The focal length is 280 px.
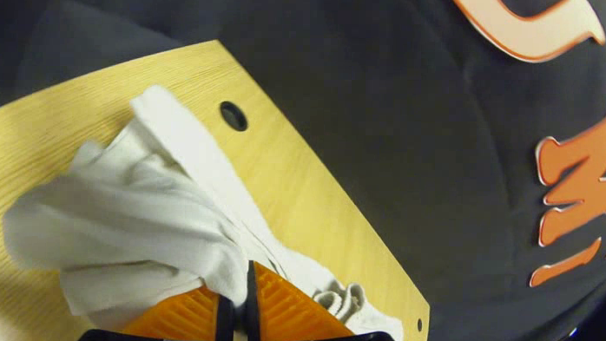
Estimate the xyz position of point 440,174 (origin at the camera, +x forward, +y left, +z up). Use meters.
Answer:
(0.492, -0.268, -0.015)

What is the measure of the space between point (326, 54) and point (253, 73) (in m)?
0.14

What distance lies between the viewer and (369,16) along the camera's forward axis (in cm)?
35.6

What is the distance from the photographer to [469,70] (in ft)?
1.19

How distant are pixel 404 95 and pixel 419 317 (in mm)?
723

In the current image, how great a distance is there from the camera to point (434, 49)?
361mm

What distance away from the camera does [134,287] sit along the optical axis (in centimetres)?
9.6

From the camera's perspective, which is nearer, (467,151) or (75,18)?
(75,18)

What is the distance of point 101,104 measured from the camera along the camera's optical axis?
21.7 centimetres

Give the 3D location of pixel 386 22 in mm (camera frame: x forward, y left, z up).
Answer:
(355, -142, 246)

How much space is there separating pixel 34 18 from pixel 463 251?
1.03 metres

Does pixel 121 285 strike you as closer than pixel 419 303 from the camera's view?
Yes

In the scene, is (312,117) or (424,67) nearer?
(424,67)

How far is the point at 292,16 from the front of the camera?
382mm

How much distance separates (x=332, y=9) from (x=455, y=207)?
48.6 cm

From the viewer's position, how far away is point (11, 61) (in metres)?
0.22

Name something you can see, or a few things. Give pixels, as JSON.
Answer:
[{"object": "white trousers", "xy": [128, 220]}]

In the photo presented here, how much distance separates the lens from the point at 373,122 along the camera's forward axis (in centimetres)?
46.9
